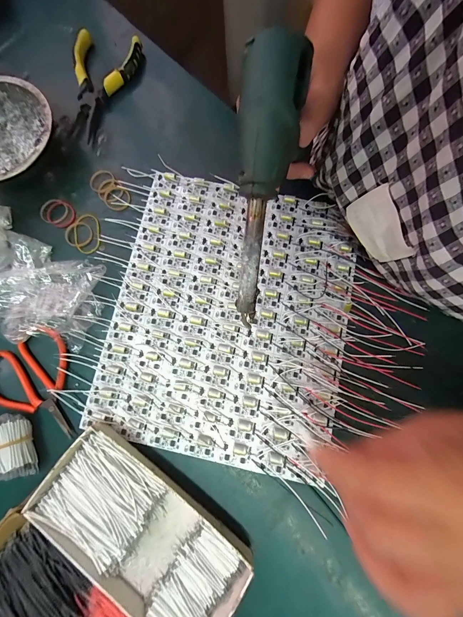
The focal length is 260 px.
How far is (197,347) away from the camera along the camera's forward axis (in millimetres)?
265

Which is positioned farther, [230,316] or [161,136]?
[161,136]

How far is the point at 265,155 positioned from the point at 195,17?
0.718m

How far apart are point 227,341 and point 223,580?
7.96 inches

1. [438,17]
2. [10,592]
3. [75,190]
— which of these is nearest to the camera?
[438,17]

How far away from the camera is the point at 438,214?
0.533ft

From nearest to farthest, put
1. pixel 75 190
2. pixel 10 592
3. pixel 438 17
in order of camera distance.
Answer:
1. pixel 438 17
2. pixel 10 592
3. pixel 75 190

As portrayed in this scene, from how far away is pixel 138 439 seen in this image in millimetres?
251

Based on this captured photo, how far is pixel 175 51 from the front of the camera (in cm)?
56.8

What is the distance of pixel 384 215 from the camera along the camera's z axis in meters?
0.199

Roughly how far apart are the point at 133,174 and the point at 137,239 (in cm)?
7.7

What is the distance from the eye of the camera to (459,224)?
164mm

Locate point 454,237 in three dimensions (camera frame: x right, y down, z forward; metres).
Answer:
(0.144, -0.046, 0.166)

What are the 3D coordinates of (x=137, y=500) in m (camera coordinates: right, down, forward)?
(-0.082, 0.167, 0.222)

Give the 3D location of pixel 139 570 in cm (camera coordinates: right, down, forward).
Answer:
(-8.2, 23.4, 22.8)

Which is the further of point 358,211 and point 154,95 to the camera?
point 154,95

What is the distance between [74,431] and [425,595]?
27.8 cm

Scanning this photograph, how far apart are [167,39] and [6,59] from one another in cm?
35.4

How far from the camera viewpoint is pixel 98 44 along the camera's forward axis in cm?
31.3

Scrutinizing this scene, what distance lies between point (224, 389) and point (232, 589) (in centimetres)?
16.0

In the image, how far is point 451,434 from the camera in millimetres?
139

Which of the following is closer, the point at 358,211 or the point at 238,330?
the point at 358,211

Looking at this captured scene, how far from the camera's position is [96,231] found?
0.287 metres
